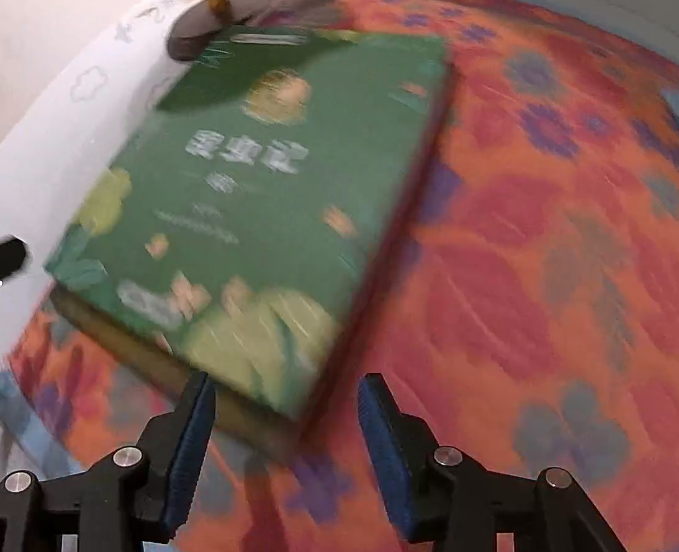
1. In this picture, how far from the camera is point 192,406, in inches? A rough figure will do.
4 inches
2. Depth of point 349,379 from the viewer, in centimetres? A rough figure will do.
14 centimetres
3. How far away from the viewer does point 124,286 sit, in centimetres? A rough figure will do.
15 centimetres
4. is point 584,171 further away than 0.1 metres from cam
yes
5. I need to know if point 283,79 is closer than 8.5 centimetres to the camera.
no
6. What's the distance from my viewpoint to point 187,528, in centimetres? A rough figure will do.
12 centimetres
